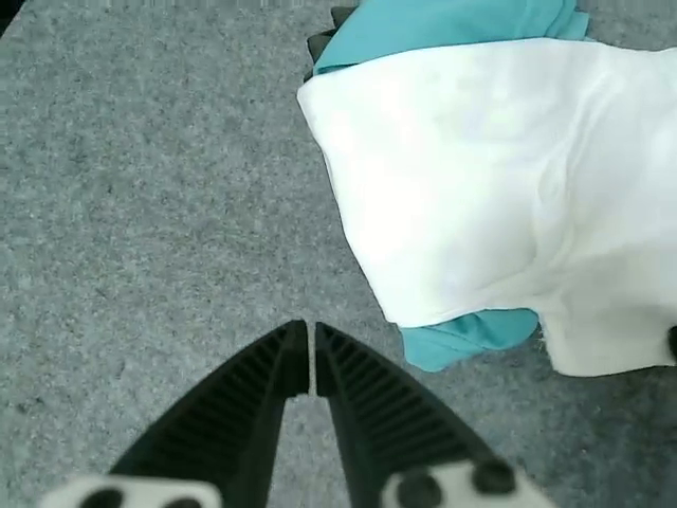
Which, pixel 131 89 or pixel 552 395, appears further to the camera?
pixel 131 89

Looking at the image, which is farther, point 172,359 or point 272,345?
point 172,359

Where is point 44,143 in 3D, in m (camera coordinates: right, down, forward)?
(-0.203, -0.077, 0.334)

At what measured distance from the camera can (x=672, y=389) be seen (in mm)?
276

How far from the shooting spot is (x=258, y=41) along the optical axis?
0.326 meters

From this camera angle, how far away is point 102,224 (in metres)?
0.323

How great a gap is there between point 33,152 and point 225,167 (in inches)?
5.48

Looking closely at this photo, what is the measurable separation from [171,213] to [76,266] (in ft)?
0.242

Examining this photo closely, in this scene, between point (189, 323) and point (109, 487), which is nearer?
point (109, 487)

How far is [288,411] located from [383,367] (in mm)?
206

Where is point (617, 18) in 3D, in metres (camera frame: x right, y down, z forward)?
(0.178, -0.150, 0.302)

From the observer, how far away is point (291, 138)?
316 millimetres

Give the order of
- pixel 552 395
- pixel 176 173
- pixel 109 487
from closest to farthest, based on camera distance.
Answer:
pixel 109 487 < pixel 552 395 < pixel 176 173

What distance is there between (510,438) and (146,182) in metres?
0.282

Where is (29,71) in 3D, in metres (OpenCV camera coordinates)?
(-0.220, -0.131, 0.341)

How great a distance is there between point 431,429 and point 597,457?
244 mm

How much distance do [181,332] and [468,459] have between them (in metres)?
0.259

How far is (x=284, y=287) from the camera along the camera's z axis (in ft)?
1.003

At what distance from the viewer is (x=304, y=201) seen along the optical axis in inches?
12.23

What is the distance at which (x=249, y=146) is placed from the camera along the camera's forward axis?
1.045 ft

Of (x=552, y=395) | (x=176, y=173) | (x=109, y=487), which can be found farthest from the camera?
(x=176, y=173)

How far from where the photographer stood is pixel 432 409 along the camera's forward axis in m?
0.095

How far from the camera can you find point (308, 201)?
31.0 centimetres
